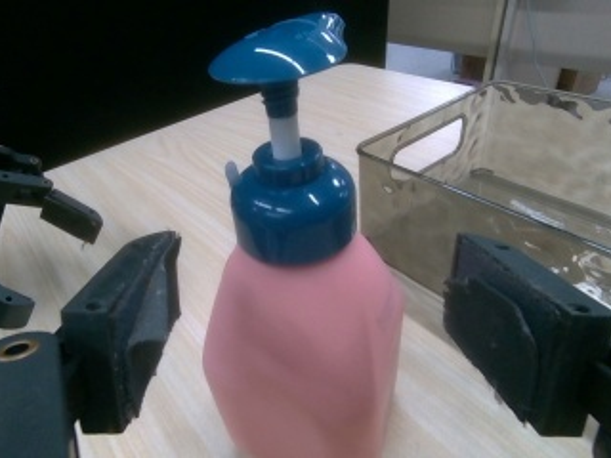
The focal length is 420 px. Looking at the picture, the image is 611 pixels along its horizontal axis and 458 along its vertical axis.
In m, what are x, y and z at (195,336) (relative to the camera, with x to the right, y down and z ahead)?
(-0.066, 0.065, 0.244)

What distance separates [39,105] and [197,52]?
17.13 inches

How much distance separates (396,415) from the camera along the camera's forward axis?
0.199 metres

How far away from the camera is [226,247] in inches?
12.27

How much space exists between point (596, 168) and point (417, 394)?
8.33 inches

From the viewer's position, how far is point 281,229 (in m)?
0.113

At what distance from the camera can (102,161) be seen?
452 millimetres

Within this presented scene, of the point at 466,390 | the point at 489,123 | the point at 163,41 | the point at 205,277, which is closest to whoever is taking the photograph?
the point at 466,390

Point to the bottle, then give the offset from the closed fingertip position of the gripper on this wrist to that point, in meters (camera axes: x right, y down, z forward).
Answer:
(300,315), offset (-0.002, 0.019, 0.010)

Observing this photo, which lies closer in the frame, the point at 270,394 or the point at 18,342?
the point at 18,342

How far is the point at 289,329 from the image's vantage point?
124 millimetres

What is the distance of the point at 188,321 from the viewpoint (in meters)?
0.254

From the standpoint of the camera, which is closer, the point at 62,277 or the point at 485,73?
the point at 62,277

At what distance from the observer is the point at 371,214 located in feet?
0.880

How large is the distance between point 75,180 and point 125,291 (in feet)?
1.355

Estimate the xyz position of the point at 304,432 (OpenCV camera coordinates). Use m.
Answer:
(-0.001, 0.068, 0.139)

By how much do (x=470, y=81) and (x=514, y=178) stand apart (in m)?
2.226

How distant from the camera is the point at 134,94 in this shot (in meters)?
0.944
